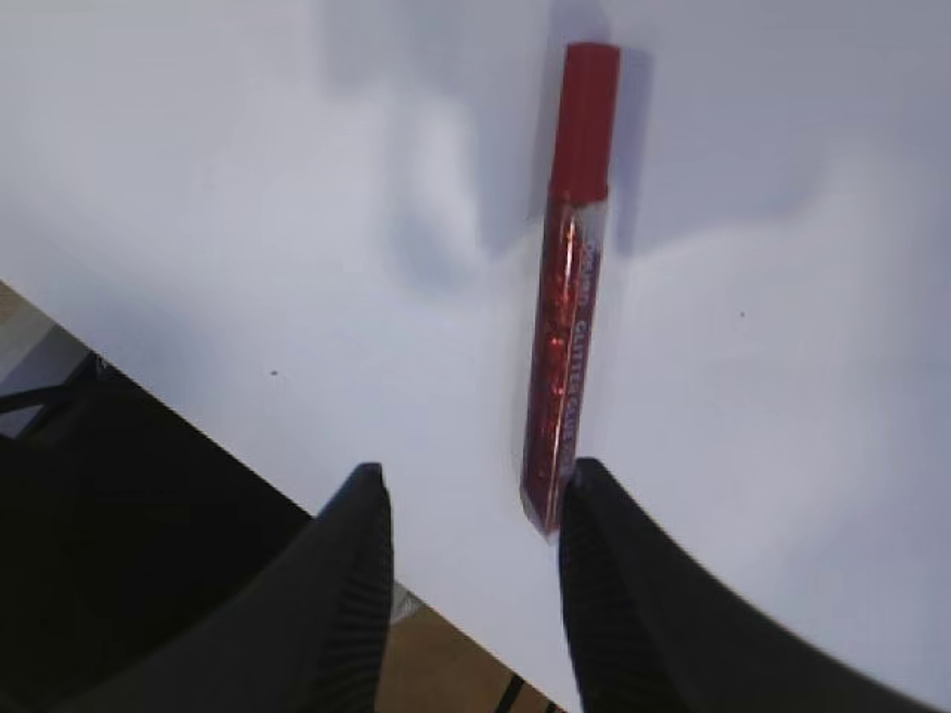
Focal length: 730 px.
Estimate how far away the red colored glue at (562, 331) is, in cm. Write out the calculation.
Physical span ≈ 13.1 cm
Edges: (541, 531), (594, 43)
Span in pixels = √((594 - 541)² + (531 - 43)²) = 491 px
Depth = focal length · physical span / span in pixels = 730 · 13.1 / 491 = 19.5 cm
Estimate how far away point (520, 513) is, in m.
0.228
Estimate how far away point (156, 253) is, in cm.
20.8
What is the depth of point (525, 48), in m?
0.171
